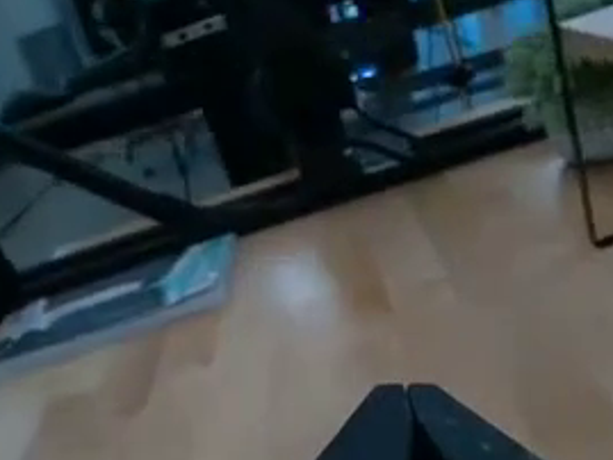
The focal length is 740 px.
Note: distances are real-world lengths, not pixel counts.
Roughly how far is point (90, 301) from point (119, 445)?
26.4 centimetres

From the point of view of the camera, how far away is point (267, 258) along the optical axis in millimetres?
671

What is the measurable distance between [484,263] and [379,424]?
0.446m

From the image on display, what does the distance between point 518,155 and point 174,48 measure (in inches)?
13.24

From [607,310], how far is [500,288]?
81 mm

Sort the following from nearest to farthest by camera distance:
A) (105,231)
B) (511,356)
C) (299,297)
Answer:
(511,356) → (299,297) → (105,231)

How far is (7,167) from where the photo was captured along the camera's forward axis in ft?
2.551

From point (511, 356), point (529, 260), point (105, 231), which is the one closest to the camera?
point (511, 356)

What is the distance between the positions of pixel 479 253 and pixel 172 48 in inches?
10.75

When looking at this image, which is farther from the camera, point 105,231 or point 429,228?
point 105,231

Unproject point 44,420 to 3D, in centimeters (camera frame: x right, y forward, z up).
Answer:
(-18.5, 52.2, -13.5)

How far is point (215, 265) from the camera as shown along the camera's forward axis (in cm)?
66.1

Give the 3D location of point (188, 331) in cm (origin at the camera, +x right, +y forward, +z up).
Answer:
(-9.2, 57.9, -8.0)

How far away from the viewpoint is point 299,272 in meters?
0.618

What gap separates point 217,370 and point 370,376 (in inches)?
4.88

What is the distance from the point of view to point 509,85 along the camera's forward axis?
2.027ft

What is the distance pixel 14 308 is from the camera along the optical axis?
0.785 meters

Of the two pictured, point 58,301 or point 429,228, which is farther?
point 58,301

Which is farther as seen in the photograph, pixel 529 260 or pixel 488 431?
pixel 529 260

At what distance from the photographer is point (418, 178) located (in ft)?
2.410

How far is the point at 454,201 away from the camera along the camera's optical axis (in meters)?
0.650

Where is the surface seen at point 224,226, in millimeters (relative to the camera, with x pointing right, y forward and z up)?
(-82, 760, 2)

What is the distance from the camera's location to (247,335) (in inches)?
21.27
